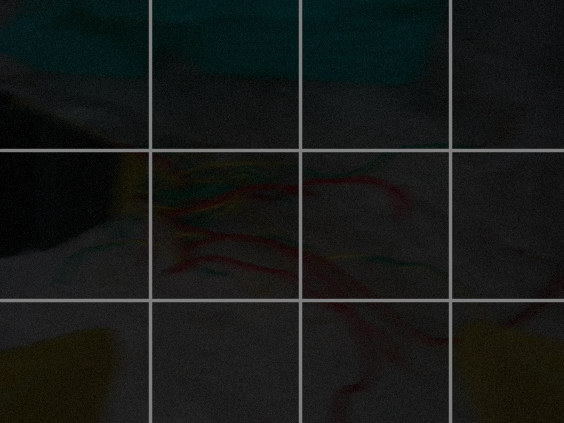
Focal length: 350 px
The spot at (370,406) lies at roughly 7 inches from the camera.
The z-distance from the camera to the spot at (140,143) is 13 inches.
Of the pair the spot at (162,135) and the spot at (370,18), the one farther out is the spot at (162,135).
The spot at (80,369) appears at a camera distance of 3 inches.
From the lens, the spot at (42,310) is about 12 inches away.
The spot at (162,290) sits 10 inches from the camera.
